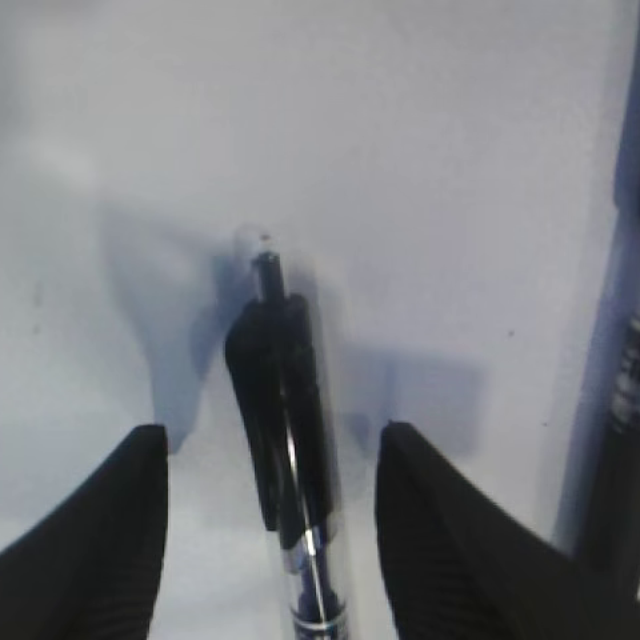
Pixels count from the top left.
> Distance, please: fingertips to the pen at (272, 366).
2.1 cm
